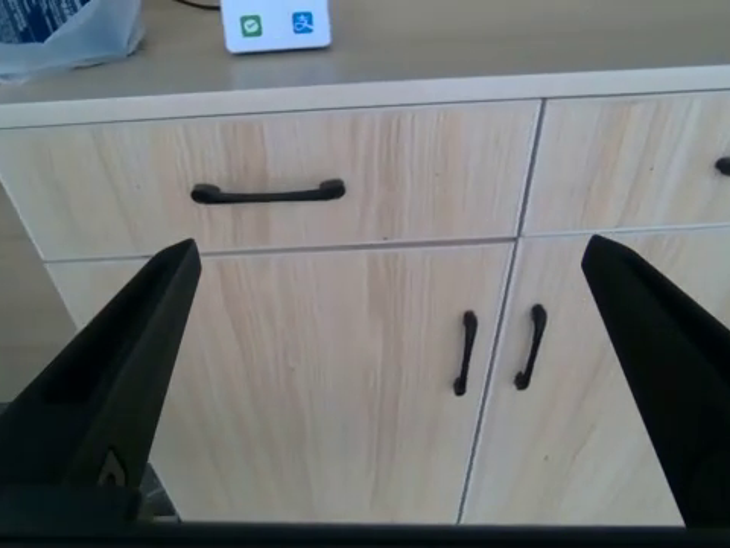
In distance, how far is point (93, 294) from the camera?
41.6 cm

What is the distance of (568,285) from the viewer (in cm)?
46.0

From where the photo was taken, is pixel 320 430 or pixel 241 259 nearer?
pixel 241 259

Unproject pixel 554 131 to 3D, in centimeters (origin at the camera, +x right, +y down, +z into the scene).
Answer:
(13.4, -10.1, 35.1)

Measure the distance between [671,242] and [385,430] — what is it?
1.181 ft

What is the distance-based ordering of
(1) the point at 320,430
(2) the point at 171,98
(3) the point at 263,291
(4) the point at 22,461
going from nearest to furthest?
(4) the point at 22,461
(2) the point at 171,98
(3) the point at 263,291
(1) the point at 320,430

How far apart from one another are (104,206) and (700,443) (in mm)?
377

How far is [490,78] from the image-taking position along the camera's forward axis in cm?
31.9

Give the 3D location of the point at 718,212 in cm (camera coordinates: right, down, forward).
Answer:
(30.0, -5.2, 42.1)

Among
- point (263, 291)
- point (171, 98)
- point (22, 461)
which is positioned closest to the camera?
point (22, 461)

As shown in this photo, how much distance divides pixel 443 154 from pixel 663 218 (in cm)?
21.0

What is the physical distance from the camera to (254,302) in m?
0.434

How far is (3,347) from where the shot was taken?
3.651 ft

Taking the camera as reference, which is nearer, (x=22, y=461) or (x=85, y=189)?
(x=22, y=461)

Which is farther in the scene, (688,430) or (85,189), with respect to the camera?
(85,189)

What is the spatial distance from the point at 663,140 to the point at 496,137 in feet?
0.425

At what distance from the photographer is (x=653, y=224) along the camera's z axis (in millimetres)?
422

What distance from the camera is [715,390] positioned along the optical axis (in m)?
0.079

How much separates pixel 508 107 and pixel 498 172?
0.052m

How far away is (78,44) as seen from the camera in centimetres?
38.9

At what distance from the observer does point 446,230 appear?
401 millimetres

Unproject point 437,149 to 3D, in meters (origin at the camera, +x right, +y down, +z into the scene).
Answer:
(0.051, -0.088, 0.351)

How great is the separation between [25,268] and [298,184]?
88.2cm
